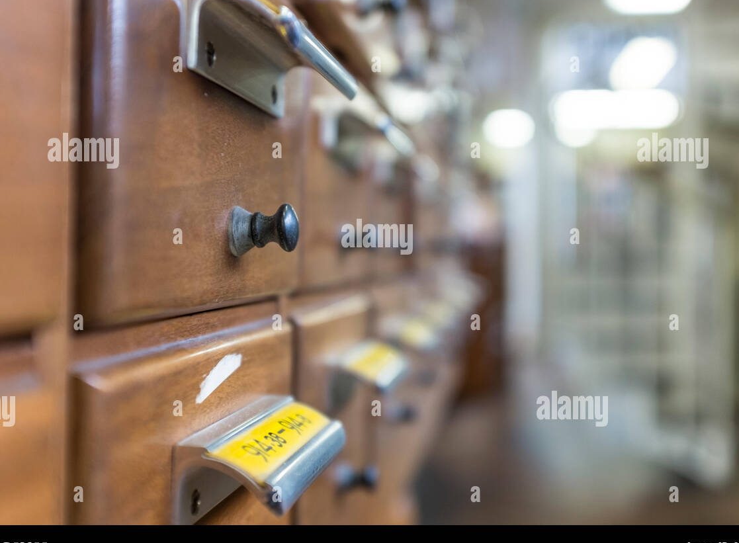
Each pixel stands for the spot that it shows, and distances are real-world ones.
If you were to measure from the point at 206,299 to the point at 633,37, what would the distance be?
12.0ft

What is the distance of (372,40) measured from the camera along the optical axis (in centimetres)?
53

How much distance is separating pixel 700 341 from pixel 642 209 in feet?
3.44

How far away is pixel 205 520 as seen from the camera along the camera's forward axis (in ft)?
0.87

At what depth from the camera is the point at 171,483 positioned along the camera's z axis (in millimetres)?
236

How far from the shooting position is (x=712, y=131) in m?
2.40

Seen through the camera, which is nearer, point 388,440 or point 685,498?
point 388,440

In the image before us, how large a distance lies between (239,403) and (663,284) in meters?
2.55

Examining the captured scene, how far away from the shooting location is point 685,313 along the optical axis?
2.21 m

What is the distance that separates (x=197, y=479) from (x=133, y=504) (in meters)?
0.04

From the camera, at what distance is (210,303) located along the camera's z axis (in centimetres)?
26

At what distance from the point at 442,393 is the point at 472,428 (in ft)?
3.04

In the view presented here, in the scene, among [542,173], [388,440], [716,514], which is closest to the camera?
[388,440]

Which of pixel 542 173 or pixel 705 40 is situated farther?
pixel 542 173

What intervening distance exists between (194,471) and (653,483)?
6.89 feet

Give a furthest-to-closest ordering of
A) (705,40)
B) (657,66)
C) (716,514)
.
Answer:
1. (657,66)
2. (705,40)
3. (716,514)

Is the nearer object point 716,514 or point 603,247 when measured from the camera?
point 716,514

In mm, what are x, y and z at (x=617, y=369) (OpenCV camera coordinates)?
(1290, 509, 2973)

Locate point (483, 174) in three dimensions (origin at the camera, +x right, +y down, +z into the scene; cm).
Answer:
(56, -47, 281)

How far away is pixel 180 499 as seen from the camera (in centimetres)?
24

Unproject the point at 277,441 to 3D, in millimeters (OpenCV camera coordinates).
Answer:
(-42, 77, 263)

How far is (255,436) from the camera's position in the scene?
0.26 metres
